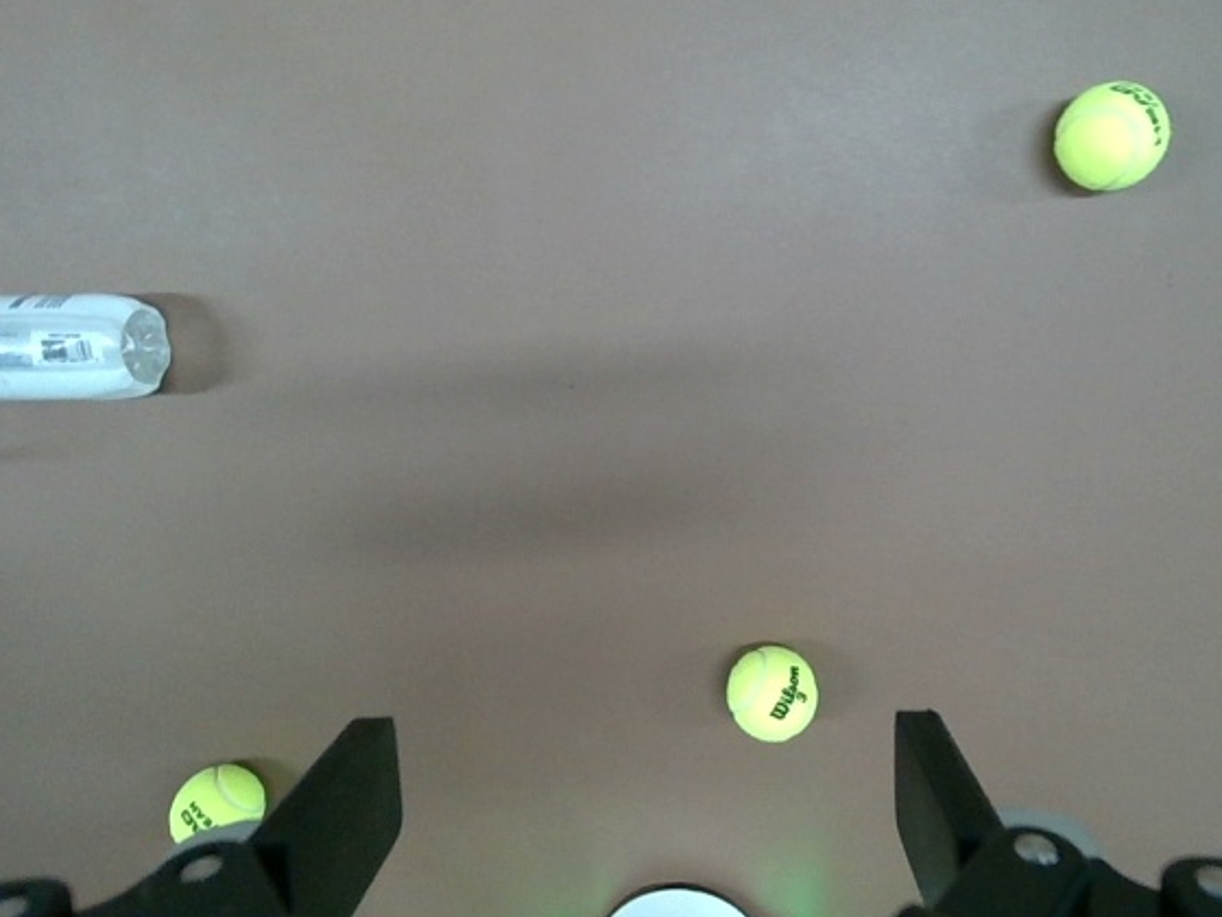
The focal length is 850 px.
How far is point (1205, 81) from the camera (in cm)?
56.3
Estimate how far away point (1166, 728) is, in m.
0.67
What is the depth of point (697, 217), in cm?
59.8
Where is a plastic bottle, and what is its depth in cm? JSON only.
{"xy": [77, 346], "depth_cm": 56.2}
